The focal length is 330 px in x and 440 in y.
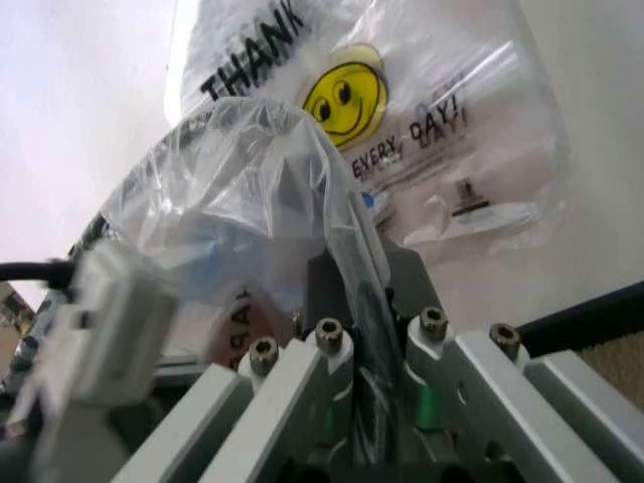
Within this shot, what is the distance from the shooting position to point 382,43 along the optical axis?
11.72 inches

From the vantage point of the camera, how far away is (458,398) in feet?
0.271

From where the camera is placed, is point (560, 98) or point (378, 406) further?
point (560, 98)

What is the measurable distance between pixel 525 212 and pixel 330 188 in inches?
9.28

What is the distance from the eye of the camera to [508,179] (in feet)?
0.932

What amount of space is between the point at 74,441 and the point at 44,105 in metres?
0.530

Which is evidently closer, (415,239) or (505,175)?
(505,175)

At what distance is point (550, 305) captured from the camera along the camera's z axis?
0.411 m

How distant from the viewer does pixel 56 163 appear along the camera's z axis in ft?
1.717

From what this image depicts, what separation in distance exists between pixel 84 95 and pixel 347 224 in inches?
20.15

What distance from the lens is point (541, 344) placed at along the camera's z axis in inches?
16.84

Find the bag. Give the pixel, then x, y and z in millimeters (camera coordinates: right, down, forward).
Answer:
(253, 171), at (-28, -23, 140)

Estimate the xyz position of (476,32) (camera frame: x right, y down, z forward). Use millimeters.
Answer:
(124, -125, 255)

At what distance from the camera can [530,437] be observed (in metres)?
0.058

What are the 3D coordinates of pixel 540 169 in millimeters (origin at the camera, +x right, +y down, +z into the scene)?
(182, -46, 266)

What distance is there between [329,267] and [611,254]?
1.358 ft

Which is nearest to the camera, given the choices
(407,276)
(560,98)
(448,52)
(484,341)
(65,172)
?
(484,341)

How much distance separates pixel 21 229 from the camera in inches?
24.03
